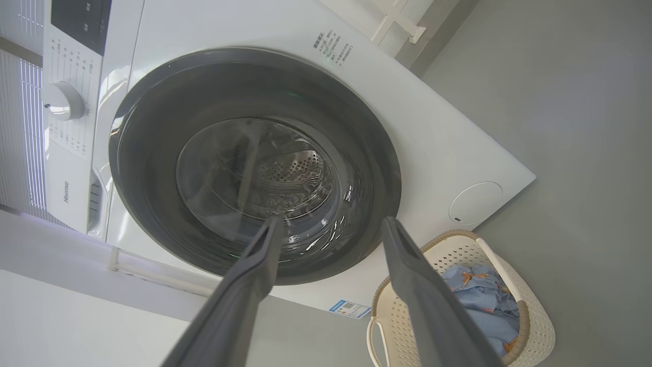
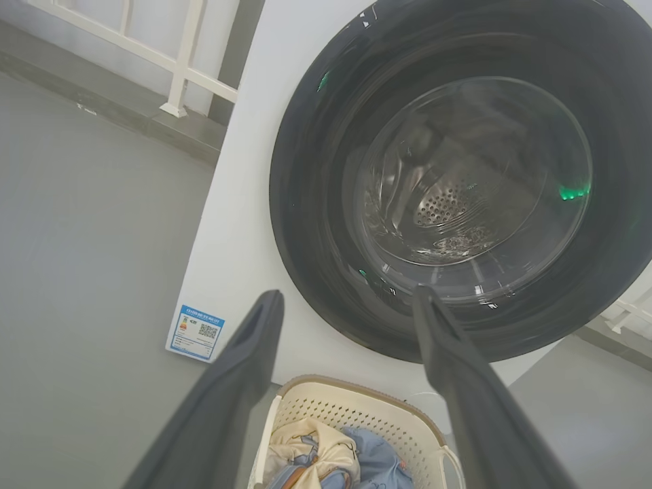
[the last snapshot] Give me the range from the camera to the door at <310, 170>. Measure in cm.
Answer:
Relative to the camera, the door at <310, 170> sits at a depth of 36.3 centimetres.
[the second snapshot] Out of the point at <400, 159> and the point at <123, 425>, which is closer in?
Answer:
Checking the point at <400, 159> against the point at <123, 425>, the one with less depth is the point at <400, 159>.
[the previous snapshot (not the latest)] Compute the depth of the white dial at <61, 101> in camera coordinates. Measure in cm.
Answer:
The white dial at <61, 101> is at a depth of 33.4 centimetres.
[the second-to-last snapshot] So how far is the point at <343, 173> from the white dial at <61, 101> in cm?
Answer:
The vector from the point at <343, 173> to the white dial at <61, 101> has a length of 42.1 centimetres.
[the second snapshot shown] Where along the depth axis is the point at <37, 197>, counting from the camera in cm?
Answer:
From the look of it, the point at <37, 197> is 74.1 centimetres from the camera.
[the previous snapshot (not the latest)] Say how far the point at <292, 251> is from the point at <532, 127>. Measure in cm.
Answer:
The distance of the point at <292, 251> from the point at <532, 127> is about 57.7 centimetres.
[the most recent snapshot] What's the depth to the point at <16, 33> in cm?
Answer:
The point at <16, 33> sits 102.1 centimetres from the camera.
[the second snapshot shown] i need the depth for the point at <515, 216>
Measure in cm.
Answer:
The point at <515, 216> lies at roughly 43.1 centimetres from the camera.
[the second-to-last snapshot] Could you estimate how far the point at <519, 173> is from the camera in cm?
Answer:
Looking through the camera, the point at <519, 173> is about 45.3 centimetres away.
